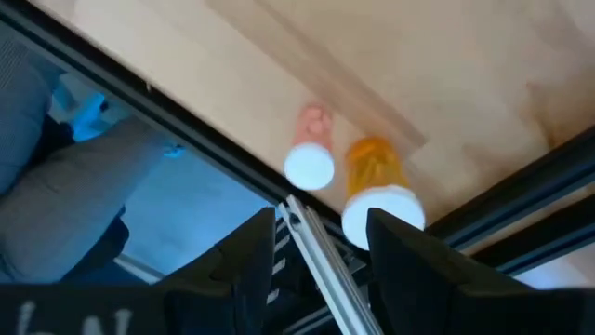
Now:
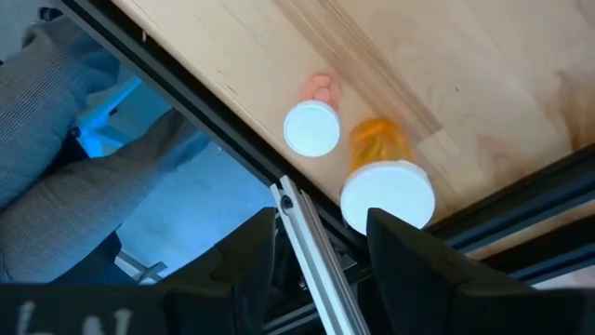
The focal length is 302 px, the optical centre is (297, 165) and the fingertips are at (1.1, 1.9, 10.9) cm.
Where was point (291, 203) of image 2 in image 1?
[298, 219]
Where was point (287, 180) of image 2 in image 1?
[293, 199]
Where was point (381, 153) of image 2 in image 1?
[374, 173]
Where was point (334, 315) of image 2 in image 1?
[346, 316]
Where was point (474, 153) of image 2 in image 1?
[461, 159]
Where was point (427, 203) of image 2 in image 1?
[417, 220]
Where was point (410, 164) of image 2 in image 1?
[398, 188]
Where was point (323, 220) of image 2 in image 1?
[327, 229]
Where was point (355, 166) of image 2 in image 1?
[352, 189]
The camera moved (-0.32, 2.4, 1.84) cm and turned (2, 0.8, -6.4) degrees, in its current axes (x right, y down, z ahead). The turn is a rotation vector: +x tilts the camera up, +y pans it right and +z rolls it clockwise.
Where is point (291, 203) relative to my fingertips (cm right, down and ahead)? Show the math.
In image 1: (298, 219)
Lens distortion: small
Corrected for the turn = (298, 219) rotated by (-2, -0.8, 6.4) degrees = (287, 229)
Shift in y = 229 − 203 = 26 px
Pixels from centre = 229 − 165 = 64 px
Depth = (focal length × move down − pixels from centre × move ahead) ÷ shift = (302 × 2.4 − 64 × 1.84) ÷ 26 = (724.8 − 117.76) ÷ 26 = 607.04 ÷ 26 = 23.3 cm
Right of the camera = (x − centre x) × depth ÷ focal length = (291 − 297) × 23.3 ÷ 302 = -0.5 cm
Down from the camera = (y − centre y) × depth ÷ focal length = (203 − 165) × 23.3 ÷ 302 = 2.9 cm
From the fingertips = (right, down, depth) − fingertips = (-0.5, 2.9, 23.3) − (1.1, 1.9, 10.9) = (-1.6, 1.0, 12.4) cm
Between the fingers? no
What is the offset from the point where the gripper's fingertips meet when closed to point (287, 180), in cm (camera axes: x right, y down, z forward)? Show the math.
In image 1: (293, 199)
Lens distortion: small
Corrected for the turn = (293, 199) rotated by (-2, -0.8, 6.4) degrees = (284, 209)
Shift in y = 209 − 180 = 29 px
Pixels from centre = 209 − 165 = 44 px
Depth = (focal length × move down − pixels from centre × move ahead) ÷ shift = (302 × 2.4 − 44 × 1.84) ÷ 29 = (724.8 − 80.96) ÷ 29 = 643.84 ÷ 29 = 22.2 cm
Right of the camera = (x − centre x) × depth ÷ focal length = (287 − 297) × 22.2 ÷ 302 = -0.7 cm
Down from the camera = (y − centre y) × depth ÷ focal length = (180 − 165) × 22.2 ÷ 302 = 1.1 cm
From the fingertips = (right, down, depth) − fingertips = (-0.7, 1.1, 22.2) − (1.1, 1.9, 10.9) = (-1.8, -0.8, 11.3) cm
Between the fingers? no
